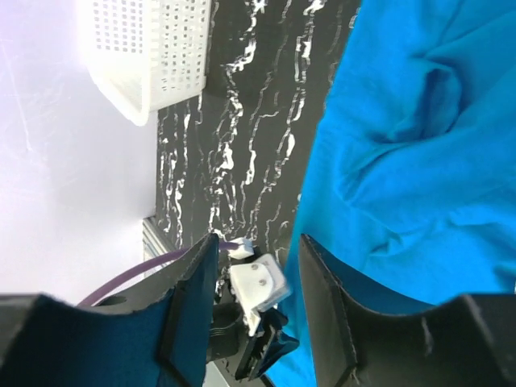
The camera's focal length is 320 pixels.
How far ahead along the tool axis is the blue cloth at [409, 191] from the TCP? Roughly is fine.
8 centimetres or so.
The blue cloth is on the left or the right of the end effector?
For the blue cloth, it's right.
